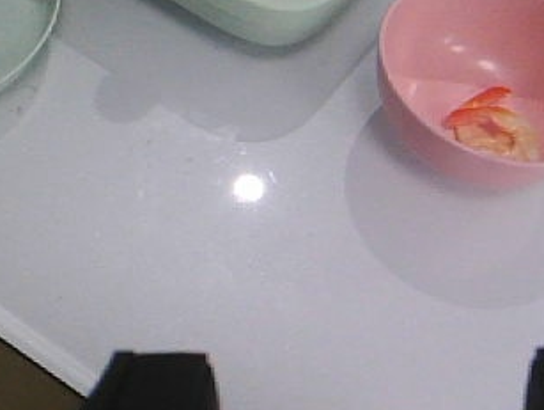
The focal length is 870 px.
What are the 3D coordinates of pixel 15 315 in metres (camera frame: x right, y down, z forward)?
(-0.112, 0.048, 0.401)

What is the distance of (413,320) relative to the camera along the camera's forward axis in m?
0.43

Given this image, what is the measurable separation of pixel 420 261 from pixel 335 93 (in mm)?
115

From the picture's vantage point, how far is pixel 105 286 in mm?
415

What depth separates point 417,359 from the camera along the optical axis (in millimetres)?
418

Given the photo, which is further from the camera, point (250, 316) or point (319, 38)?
point (319, 38)

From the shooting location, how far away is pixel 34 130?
0.45 metres

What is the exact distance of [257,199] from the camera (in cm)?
45.3

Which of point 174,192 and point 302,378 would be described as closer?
point 302,378

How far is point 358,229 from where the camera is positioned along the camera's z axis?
45.3cm

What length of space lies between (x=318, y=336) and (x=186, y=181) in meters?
0.10

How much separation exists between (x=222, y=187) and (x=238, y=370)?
0.10 metres

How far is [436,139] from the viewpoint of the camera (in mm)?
418

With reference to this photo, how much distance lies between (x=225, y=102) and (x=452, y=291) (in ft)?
0.53

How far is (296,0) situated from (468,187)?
0.14 meters

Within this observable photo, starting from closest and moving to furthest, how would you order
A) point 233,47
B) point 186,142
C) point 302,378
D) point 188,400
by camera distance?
1. point 188,400
2. point 302,378
3. point 186,142
4. point 233,47

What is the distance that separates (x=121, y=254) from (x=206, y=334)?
57 millimetres

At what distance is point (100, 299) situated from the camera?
411 mm

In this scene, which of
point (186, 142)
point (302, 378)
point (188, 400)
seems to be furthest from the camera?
point (186, 142)

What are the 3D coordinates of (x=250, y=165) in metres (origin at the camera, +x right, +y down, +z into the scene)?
(-0.011, -0.021, 0.464)

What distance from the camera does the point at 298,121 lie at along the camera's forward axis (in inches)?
19.09

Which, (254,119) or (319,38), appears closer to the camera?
(254,119)

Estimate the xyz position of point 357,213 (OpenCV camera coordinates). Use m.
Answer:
(0.045, 0.005, 0.458)
